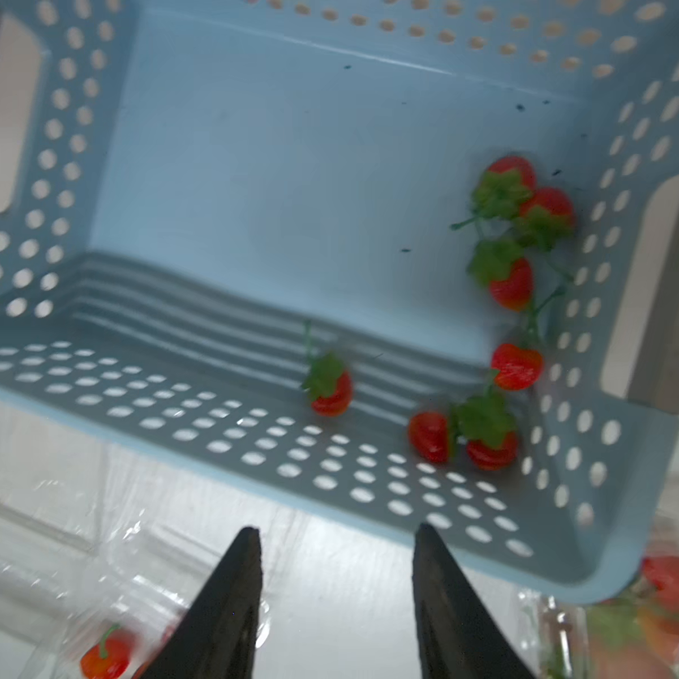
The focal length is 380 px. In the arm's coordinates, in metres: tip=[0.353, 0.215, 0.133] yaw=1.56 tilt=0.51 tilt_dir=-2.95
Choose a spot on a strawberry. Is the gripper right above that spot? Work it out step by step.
Strawberry: at (431, 437)
Going straight down, the gripper lands at: (340, 477)
Gap right in the picture ~ 0.043 m
Gap up in the picture ~ 0.007 m
Picture right, in the arm's axes = (cos(yaw), sin(yaw)) = (cos(1.56), sin(1.56)) = (0.011, 1.000)
Picture up, in the arm's axes = (-sin(yaw), cos(yaw)) = (-1.000, 0.011)
Move = gap right * picture right + gap up * picture up = 0.043 * (0.011, 1.000) + 0.007 * (-1.000, 0.011) = (-0.007, 0.043) m
New position = tip + move = (0.353, 0.215) + (-0.007, 0.043) = (0.346, 0.258) m
Length of the move = sqrt((-0.007)**2 + 0.043**2) = 0.044 m
Lined up (within 0.02 m)? 0.044 >= 0.02, so no
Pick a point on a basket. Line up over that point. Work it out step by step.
Basket: at (258, 151)
Going straight down, the gripper lands at: (340, 477)
Gap right in the picture ~ -0.052 m
Gap up in the picture ~ 0.154 m
Picture right, in the arm's axes = (cos(yaw), sin(yaw)) = (cos(1.56), sin(1.56)) = (0.011, 1.000)
Picture up, in the arm's axes = (-sin(yaw), cos(yaw)) = (-1.000, 0.011)
Move = gap right * picture right + gap up * picture up = -0.052 * (0.011, 1.000) + 0.154 * (-1.000, 0.011) = (-0.155, -0.050) m
New position = tip + move = (0.353, 0.215) + (-0.155, -0.050) = (0.198, 0.165) m
Length of the move = sqrt((-0.155)**2 + (-0.050)**2) = 0.163 m
Lined up to begin with (within 0.02 m)? 0.163 >= 0.02, so no
